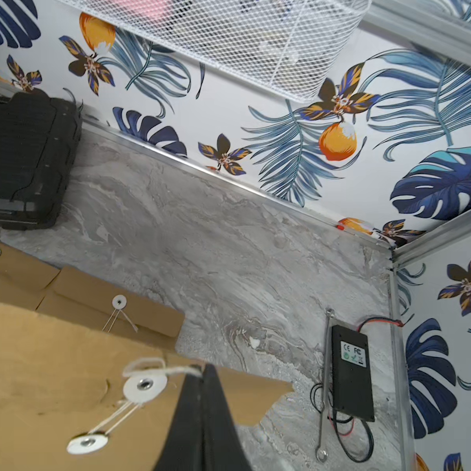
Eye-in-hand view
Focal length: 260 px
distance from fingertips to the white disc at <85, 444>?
142 millimetres.
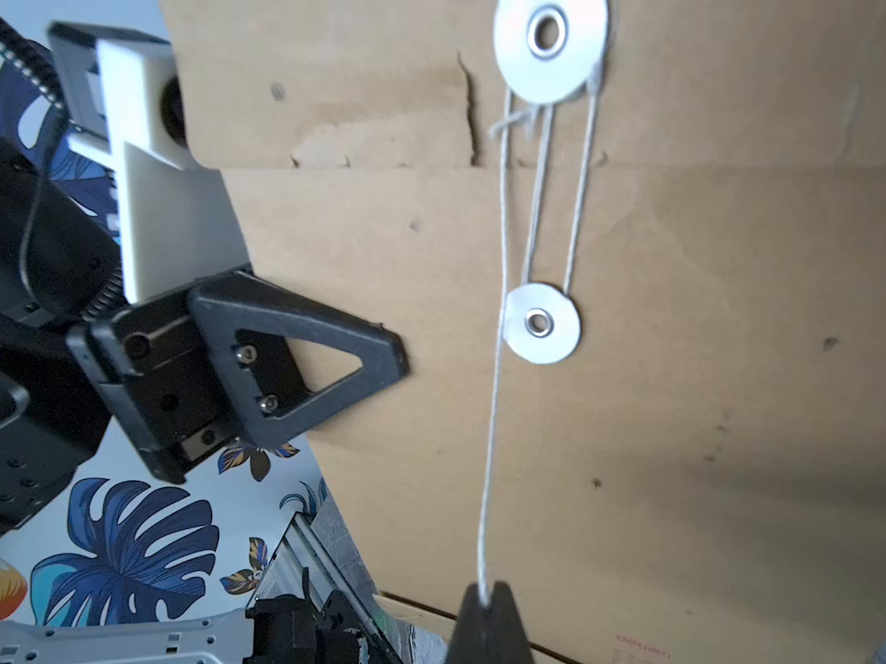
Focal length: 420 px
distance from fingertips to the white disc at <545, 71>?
109 millimetres.
